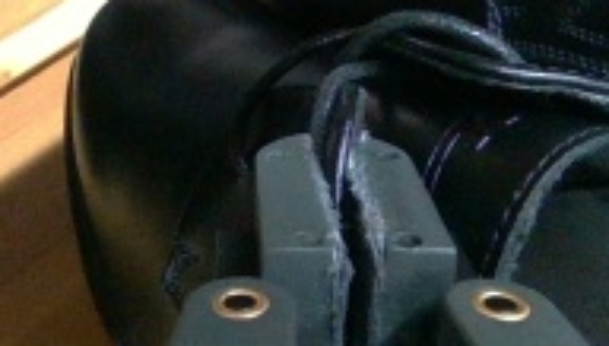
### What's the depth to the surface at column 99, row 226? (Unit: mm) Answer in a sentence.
The camera is separated from the surface at column 99, row 226 by 196 millimetres.

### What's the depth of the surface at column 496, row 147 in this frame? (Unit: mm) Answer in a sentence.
The photo places the surface at column 496, row 147 at a depth of 122 millimetres.

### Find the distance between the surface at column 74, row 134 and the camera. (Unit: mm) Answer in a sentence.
The photo places the surface at column 74, row 134 at a depth of 212 millimetres.

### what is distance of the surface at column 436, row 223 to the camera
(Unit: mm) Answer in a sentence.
The distance between the lens and the surface at column 436, row 223 is 85 millimetres.

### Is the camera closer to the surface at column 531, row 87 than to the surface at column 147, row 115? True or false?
true

